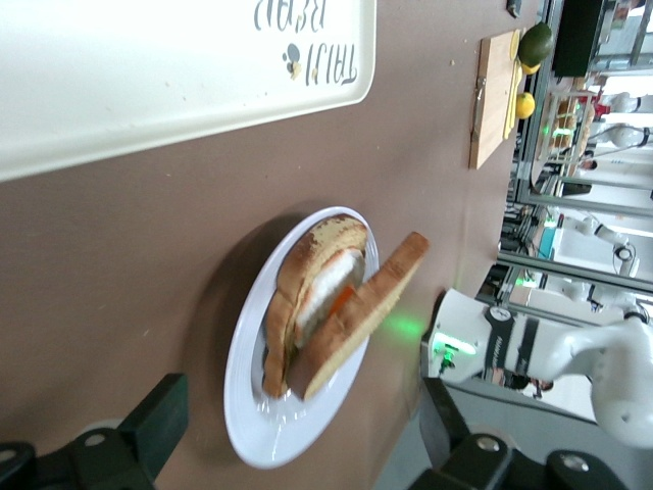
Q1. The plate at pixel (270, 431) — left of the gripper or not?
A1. Yes.

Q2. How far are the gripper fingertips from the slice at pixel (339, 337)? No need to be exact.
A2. Around 0.11 meters to the slice at pixel (339, 337).

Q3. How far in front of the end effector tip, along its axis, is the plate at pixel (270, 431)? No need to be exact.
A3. The plate at pixel (270, 431): 0.15 meters.

